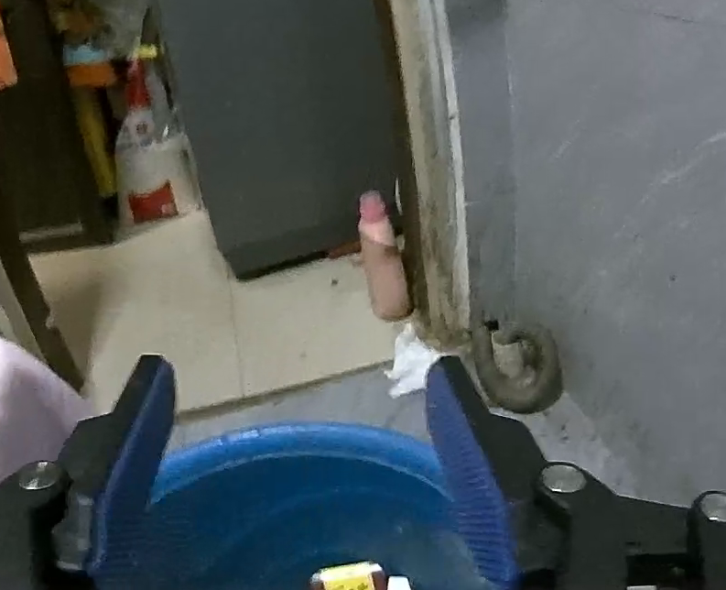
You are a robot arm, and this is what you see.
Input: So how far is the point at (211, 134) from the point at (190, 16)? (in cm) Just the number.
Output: 23.6
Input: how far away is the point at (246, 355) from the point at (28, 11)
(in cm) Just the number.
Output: 105.9
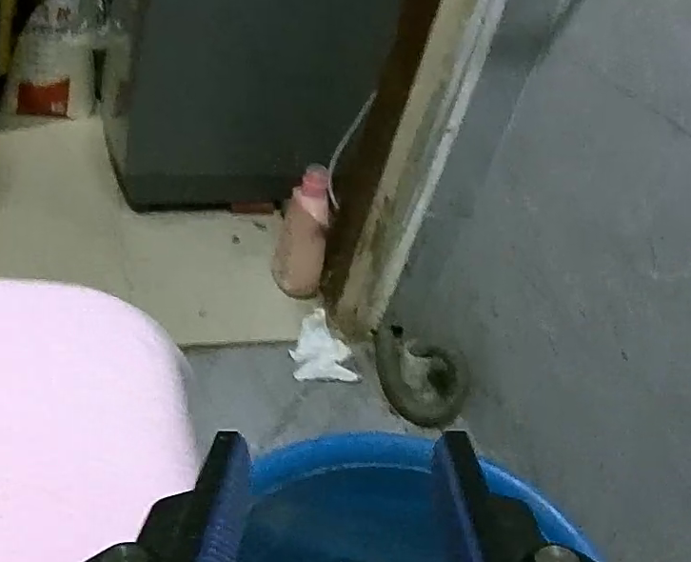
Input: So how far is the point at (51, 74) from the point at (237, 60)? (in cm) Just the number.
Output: 65.0
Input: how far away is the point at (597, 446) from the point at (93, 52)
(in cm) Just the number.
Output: 144.2
